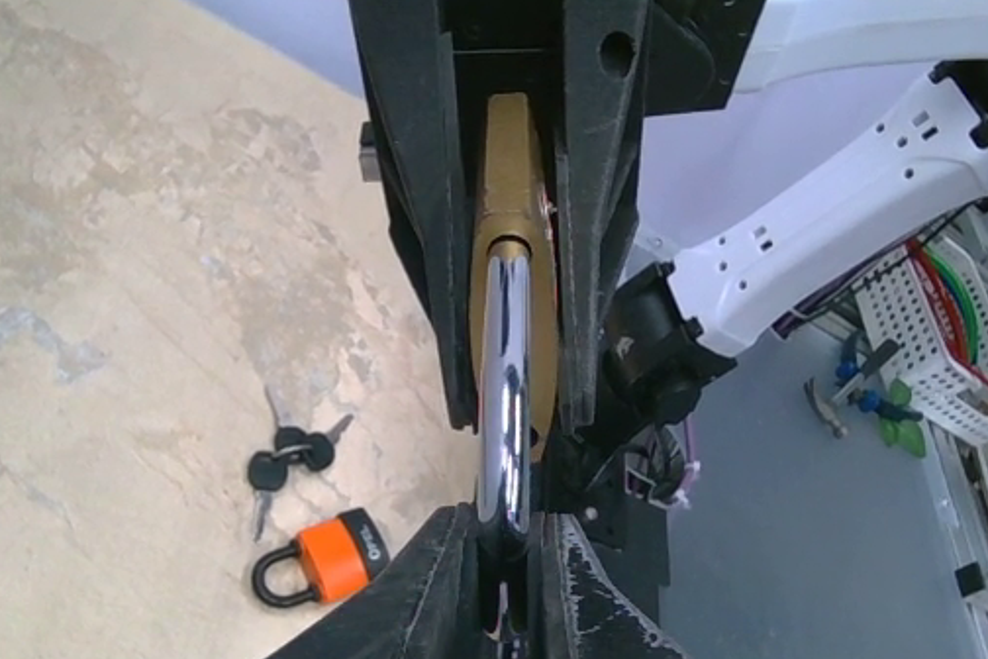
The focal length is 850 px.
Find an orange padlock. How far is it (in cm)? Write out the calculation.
Location: (340, 550)
Opposite edges: (259, 597), (380, 536)
Apparent size = √((380 - 259)² + (597 - 536)²) = 136 px
True size ≈ 7.0 cm
Distance from the camera = focal length · true size / apparent size = 850 · 7.0 / 136 = 43.8 cm
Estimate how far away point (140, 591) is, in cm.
41.0
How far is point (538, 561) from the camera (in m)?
0.115
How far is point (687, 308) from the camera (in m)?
0.535
